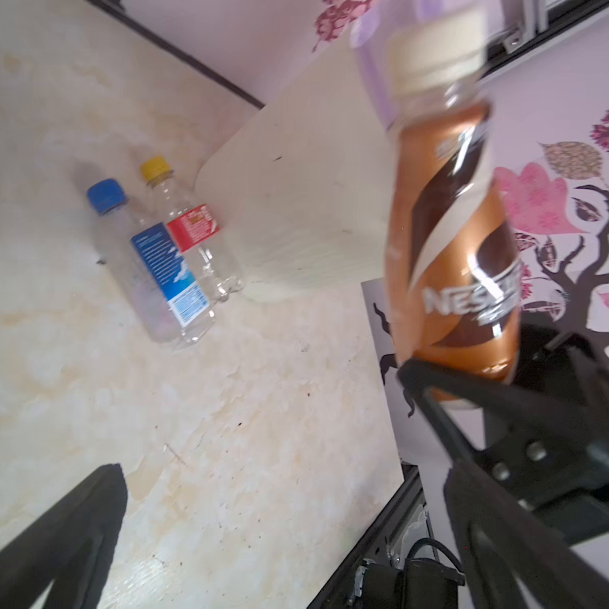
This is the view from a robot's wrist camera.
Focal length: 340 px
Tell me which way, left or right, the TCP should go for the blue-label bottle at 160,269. left
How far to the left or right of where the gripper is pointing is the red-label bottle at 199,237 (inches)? 3.3 to the left
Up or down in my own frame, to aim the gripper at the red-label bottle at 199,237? down
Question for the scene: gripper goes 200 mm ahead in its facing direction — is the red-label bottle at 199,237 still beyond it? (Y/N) Y.
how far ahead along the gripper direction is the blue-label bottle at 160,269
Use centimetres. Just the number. 22.8
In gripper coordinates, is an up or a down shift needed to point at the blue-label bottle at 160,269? down
